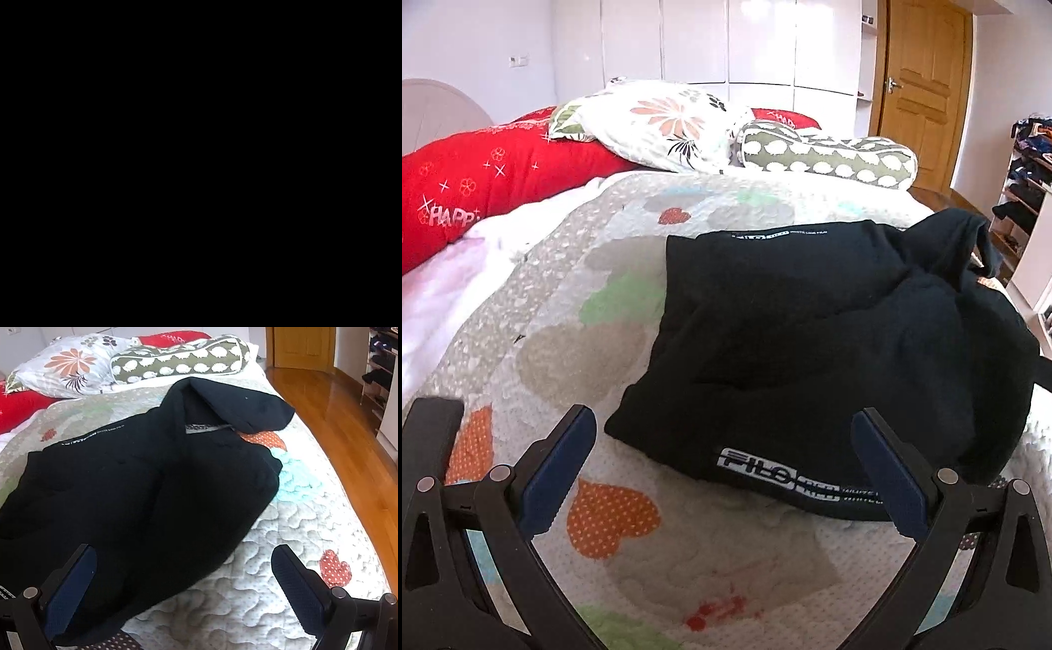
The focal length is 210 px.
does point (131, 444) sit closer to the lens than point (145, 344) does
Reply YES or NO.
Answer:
YES
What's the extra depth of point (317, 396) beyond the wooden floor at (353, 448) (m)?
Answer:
0.543
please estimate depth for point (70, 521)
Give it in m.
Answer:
0.191
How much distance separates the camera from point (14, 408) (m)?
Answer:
0.506
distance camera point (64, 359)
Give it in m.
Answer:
0.532
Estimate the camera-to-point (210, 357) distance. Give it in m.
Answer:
0.504
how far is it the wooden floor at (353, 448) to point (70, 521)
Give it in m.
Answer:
1.449
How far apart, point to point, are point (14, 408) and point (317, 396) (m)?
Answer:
2.141
